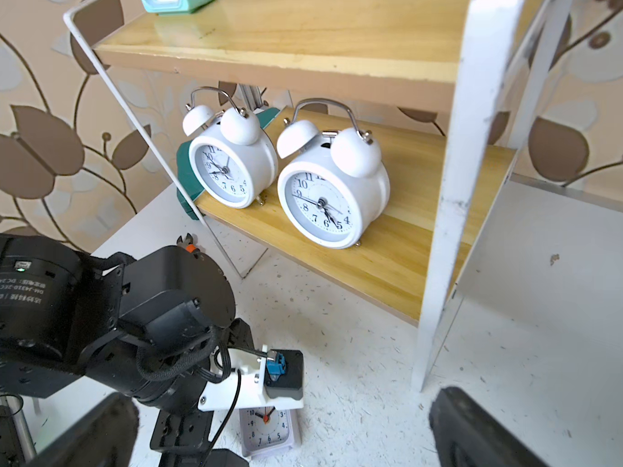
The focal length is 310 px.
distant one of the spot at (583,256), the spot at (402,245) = spot at (583,256)
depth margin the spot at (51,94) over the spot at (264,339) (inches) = 3
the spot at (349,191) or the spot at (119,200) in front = spot at (349,191)
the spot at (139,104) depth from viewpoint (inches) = 24
